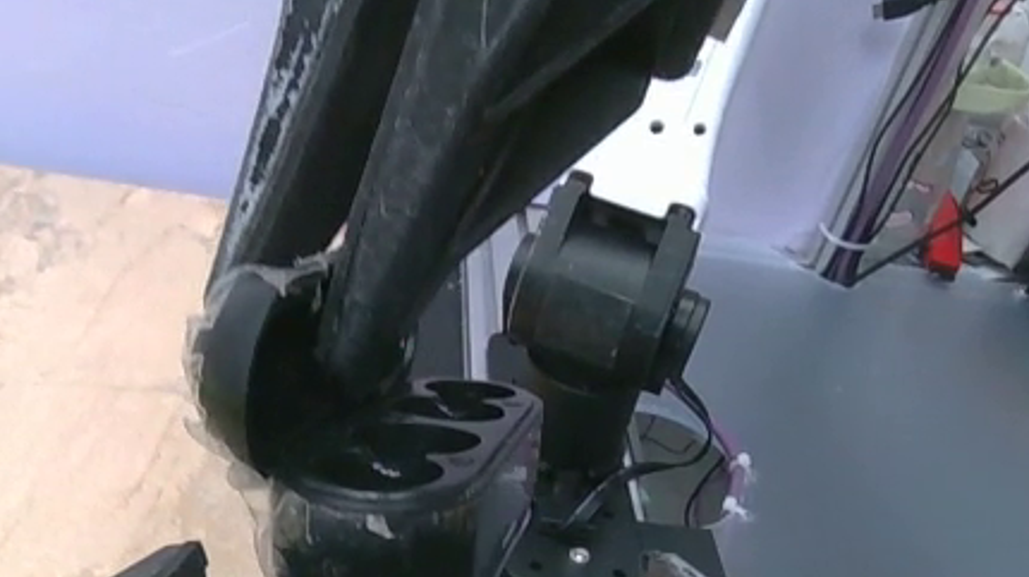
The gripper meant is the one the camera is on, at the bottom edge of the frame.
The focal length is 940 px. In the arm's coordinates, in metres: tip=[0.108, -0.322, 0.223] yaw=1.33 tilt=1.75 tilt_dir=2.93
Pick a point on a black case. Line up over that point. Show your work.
Black case: pixel (400, 468)
Where the gripper would land: (418, 575)
Offset right in the image ≈ -0.006 m
Offset up in the image ≈ -0.021 m (as if seen from straight overhead; perspective puts the point's pixel above the landing spot)
Image right, in the arm's axes = (cos(yaw), sin(yaw)) = (cos(1.33), sin(1.33)) = (0.238, 0.971)
Image up, in the arm's axes = (-sin(yaw), cos(yaw)) = (-0.971, 0.238)
Move = offset right × image right + offset up × image up = -0.006 × (0.238, 0.971) + (-0.021) × (-0.971, 0.238) = (0.019, -0.011) m
Target = tip + move = (0.108, -0.322) + (0.019, -0.011) = (0.127, -0.333) m
Length of the move = √(0.019² + (-0.011)²) = 0.022 m
Lined up before the move (within 0.02 m)? 0.022 ≥ 0.02, so no
